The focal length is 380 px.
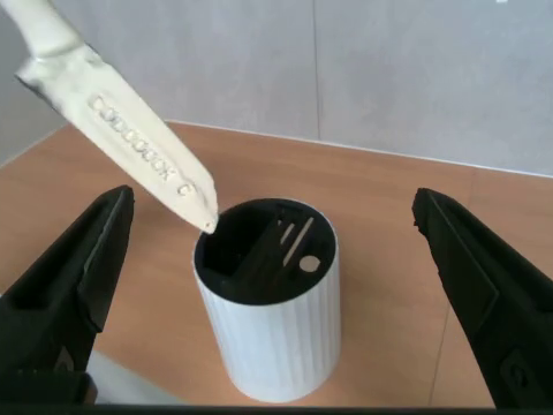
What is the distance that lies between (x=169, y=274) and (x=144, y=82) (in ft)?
1.923

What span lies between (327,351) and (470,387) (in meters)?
0.171

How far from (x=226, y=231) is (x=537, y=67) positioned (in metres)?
0.529

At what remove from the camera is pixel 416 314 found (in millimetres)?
510

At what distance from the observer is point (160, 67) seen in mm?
901

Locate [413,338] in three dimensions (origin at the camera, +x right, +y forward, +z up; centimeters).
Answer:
(17.1, 48.5, -16.5)

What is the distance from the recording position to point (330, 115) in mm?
786

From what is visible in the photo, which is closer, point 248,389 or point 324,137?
point 248,389

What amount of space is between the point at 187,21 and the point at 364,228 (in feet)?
1.862

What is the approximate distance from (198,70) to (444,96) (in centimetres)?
52.0

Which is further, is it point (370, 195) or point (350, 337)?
point (370, 195)

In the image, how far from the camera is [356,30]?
652 mm

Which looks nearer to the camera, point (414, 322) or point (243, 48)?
point (414, 322)

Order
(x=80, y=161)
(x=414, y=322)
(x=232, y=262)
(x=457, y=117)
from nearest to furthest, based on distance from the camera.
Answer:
(x=232, y=262)
(x=414, y=322)
(x=457, y=117)
(x=80, y=161)

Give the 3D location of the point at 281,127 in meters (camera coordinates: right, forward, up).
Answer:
(0.010, 0.861, 0.183)

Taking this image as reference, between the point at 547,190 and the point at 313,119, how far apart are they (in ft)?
1.425

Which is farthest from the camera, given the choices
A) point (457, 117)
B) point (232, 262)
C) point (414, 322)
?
point (457, 117)

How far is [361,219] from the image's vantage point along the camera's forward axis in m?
0.652

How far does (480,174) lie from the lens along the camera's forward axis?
70.9cm

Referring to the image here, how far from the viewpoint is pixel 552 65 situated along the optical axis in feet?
1.874

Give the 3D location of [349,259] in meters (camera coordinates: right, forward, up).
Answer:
(0.111, 0.589, -0.081)

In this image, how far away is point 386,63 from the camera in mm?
669

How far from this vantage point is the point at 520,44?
0.570 meters
